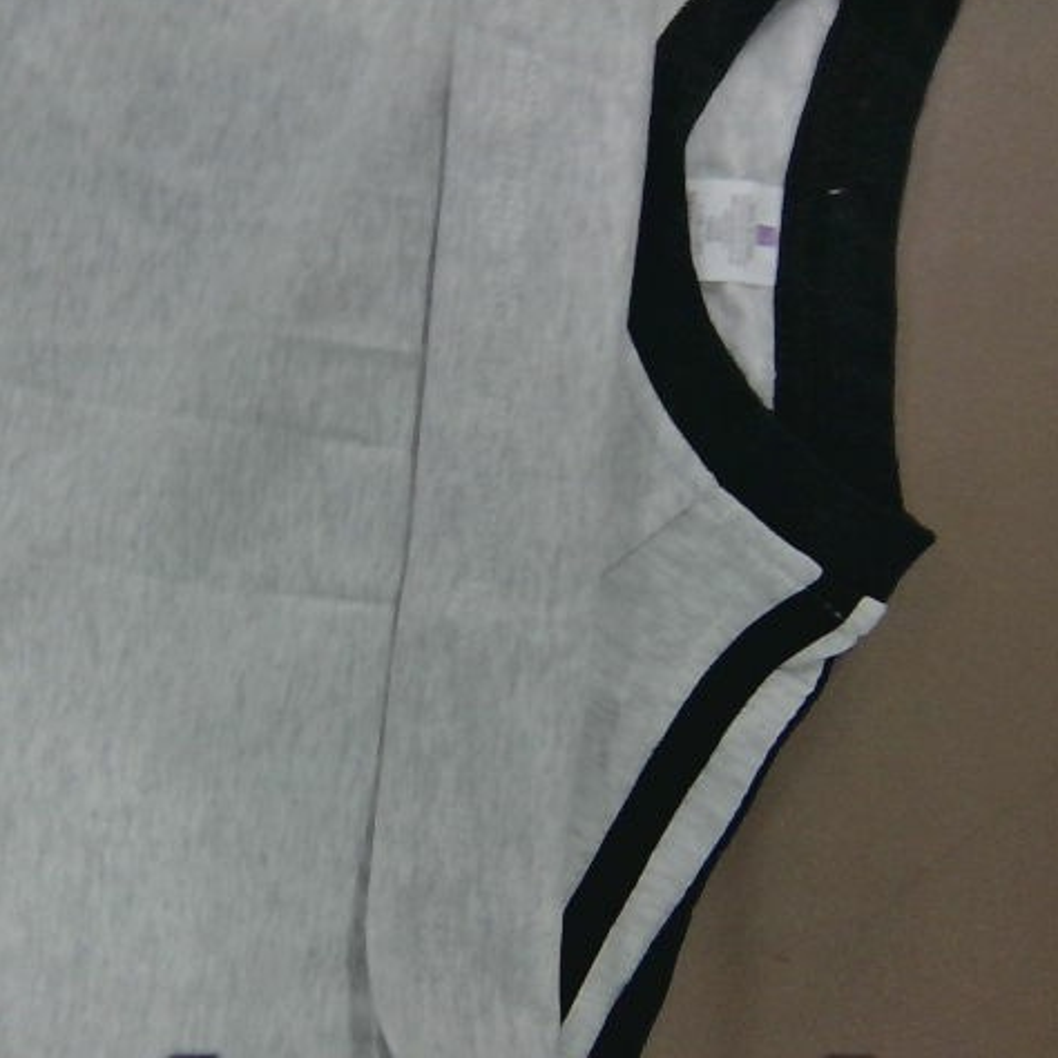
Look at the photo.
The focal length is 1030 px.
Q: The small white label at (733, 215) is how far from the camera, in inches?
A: Looking through the camera, the small white label at (733, 215) is about 9.9 in away.
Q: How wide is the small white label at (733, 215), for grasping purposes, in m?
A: The small white label at (733, 215) has a width of 0.021 m.
